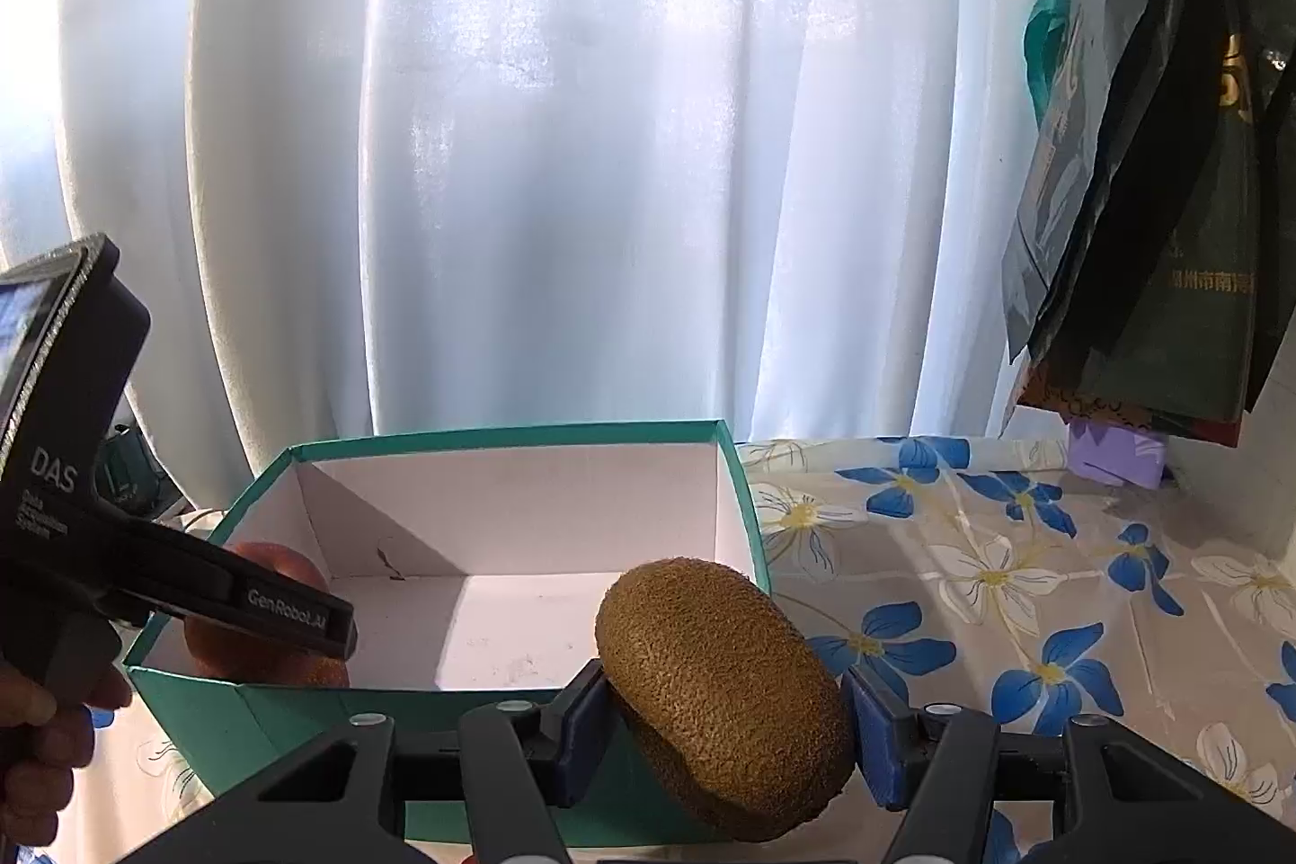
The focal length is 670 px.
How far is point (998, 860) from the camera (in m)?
0.252
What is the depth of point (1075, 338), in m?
0.375
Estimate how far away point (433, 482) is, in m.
0.388
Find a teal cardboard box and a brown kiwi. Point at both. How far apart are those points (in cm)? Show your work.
Teal cardboard box: at (472, 549), depth ≈ 41.7 cm
Brown kiwi: at (736, 717), depth ≈ 11.0 cm
Gap across the image ≈ 16.8 cm
Depth gap = 41.7 − 11.0 = 30.7 cm
Distance = √(gap across the image² + depth gap²) = √(16.8² + 30.7²) = 35.0 cm
